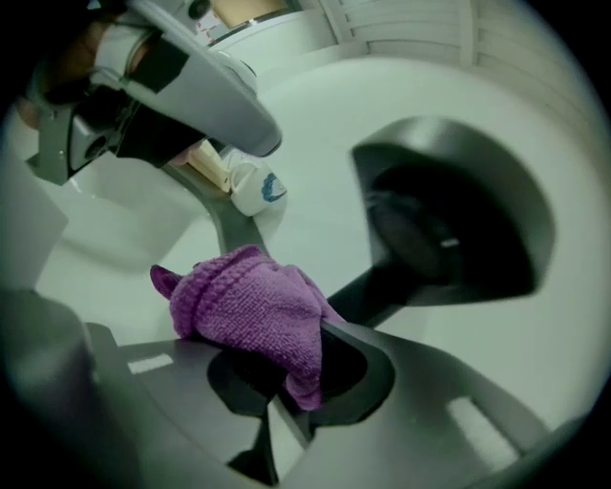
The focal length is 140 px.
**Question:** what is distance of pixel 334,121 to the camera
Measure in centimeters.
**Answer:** 34.3 centimeters

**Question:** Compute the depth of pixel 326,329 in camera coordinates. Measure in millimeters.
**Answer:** 79 millimeters

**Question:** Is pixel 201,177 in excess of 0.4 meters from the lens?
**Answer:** nope

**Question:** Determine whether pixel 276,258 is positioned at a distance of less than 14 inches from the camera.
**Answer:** yep

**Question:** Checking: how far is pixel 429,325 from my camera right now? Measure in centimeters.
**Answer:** 12.4 centimeters

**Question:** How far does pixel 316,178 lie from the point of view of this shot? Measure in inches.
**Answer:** 10.7 inches

